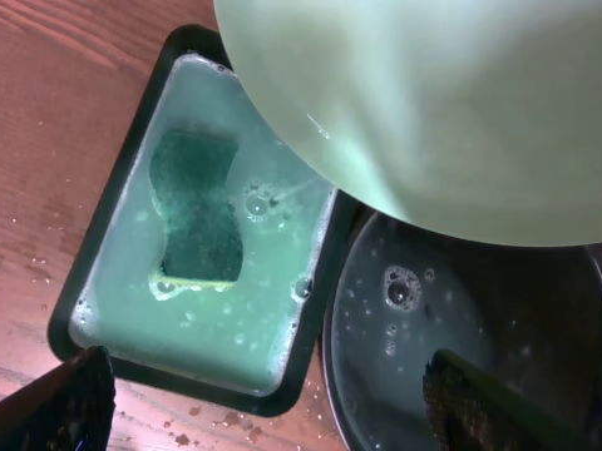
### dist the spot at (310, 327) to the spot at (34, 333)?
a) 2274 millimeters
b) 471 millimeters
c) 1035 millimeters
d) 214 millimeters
d

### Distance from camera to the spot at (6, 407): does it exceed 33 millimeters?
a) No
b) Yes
b

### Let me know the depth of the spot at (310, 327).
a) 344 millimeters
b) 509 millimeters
a

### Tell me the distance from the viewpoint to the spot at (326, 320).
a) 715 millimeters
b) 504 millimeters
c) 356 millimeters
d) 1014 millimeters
c

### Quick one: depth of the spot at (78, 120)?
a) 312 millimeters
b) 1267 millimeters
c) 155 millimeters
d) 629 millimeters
a

